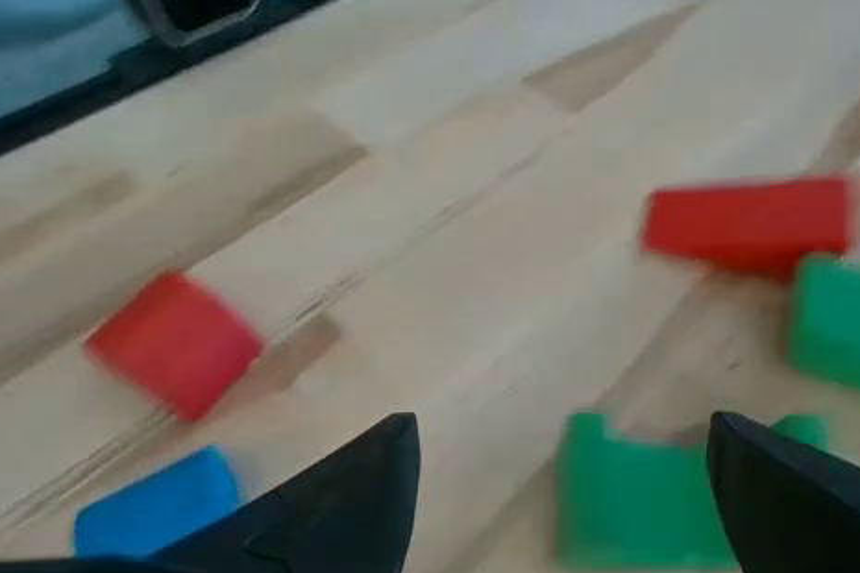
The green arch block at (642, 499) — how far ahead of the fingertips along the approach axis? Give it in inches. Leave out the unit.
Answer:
1.0
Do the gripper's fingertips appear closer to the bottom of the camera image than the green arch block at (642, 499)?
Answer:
no
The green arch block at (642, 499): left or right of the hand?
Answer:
right
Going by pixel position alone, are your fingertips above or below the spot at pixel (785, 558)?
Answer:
above
